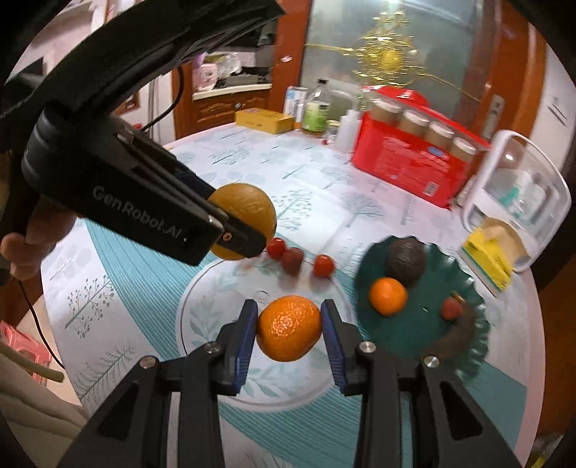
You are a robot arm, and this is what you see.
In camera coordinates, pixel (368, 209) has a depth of 38.8 cm.
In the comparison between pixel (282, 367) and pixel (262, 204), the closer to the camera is pixel (262, 204).
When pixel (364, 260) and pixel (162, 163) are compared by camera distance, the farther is pixel (364, 260).
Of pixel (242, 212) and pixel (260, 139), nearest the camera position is pixel (242, 212).
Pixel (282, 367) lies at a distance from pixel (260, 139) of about 55.9 cm.
